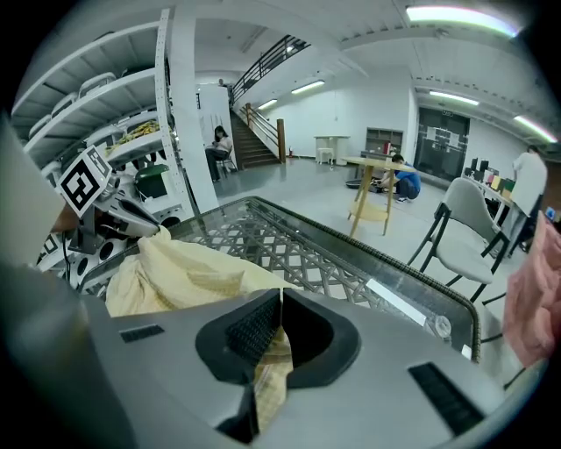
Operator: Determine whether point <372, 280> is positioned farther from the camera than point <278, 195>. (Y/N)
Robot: N.
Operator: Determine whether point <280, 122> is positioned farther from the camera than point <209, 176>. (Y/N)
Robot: Y.
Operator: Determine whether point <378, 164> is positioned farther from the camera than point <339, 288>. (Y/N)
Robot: Y.
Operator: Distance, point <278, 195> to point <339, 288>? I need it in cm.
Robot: It's about 201.7 cm.
